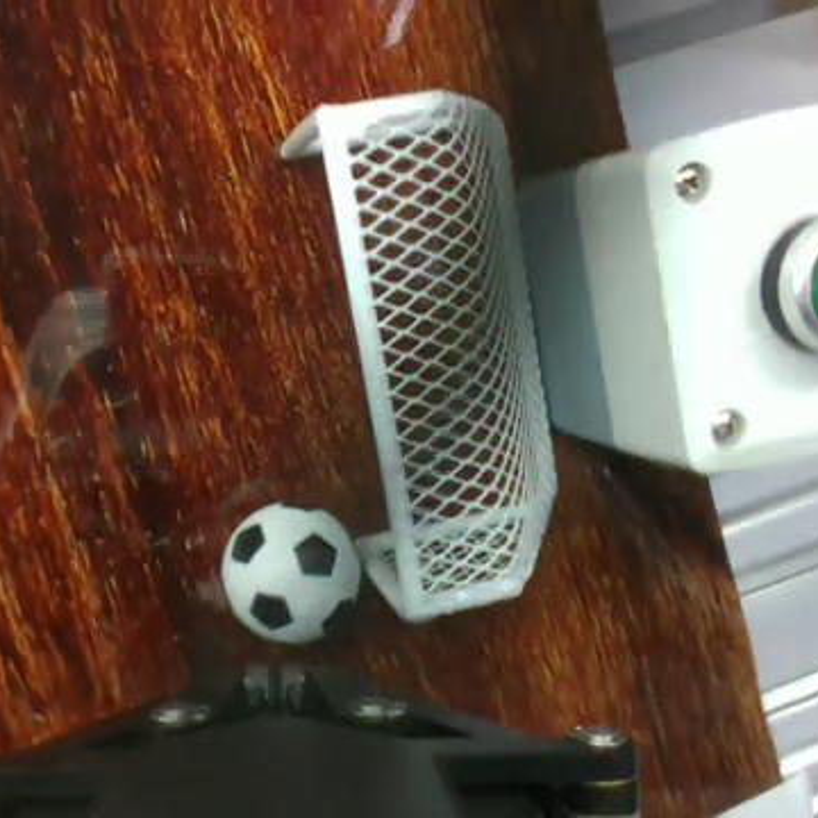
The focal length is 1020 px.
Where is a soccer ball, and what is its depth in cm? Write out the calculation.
Pixel: (289, 566)
Edge pixels: (223, 573), (360, 573)
Apparent size = 360 - 223 = 137 px
Real size: about 3.4 cm
Depth = focal length * real size / apparent size = 1020 * 3.4 / 137 = 25.3 cm
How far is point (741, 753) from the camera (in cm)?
31.3
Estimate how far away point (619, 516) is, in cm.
29.7
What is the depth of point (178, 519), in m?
0.276
